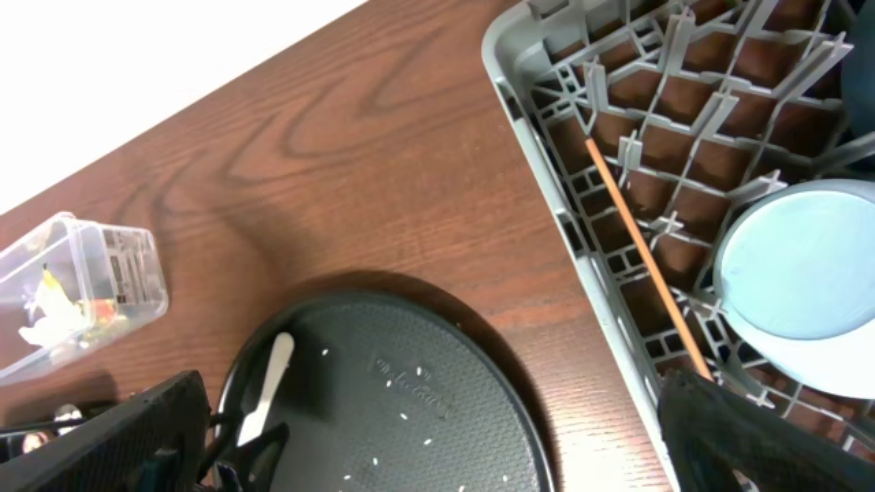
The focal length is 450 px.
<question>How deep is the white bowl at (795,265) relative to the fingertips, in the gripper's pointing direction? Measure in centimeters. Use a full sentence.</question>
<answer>The approach depth from the fingertips to the white bowl at (795,265) is about 13.3 cm.</answer>
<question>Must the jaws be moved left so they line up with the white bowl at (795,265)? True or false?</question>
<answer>False</answer>
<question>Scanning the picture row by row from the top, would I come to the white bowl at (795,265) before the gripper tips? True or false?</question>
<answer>True.</answer>
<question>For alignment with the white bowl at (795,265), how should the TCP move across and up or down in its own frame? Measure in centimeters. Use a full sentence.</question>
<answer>The alignment correction needed for the white bowl at (795,265) in the gripper's own frame is 18.8 cm to the right and 3.4 cm down.</answer>
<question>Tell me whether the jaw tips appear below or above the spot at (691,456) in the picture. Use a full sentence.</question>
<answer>The jaw tips appear above the spot at (691,456) in the picture.</answer>
